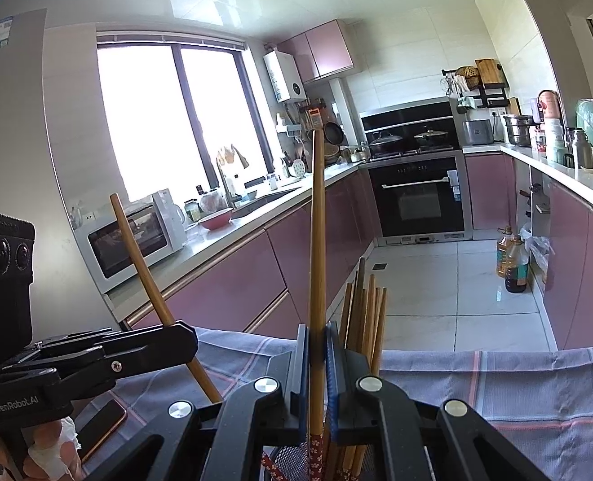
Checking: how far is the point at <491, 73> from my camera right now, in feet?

5.7

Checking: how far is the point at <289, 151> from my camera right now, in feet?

8.0

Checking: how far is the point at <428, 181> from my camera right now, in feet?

6.8

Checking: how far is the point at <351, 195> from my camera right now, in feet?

7.2

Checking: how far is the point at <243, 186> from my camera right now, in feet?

6.1

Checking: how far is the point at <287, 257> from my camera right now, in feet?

4.5

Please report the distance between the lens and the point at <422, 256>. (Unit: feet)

6.8

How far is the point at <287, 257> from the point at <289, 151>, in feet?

4.6

